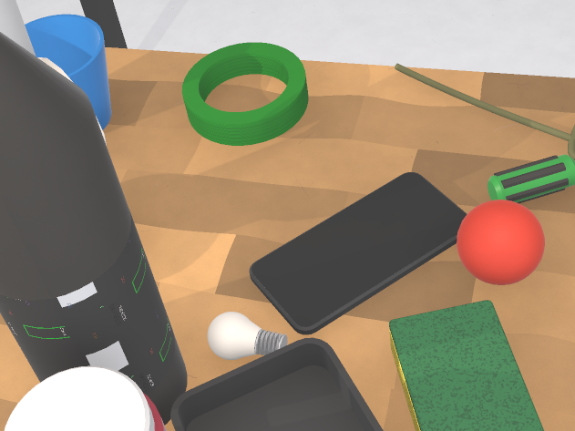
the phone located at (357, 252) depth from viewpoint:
0.669 m.
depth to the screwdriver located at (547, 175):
0.677 m.
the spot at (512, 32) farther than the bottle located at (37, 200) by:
1.692 m.
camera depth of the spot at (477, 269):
0.620 m.
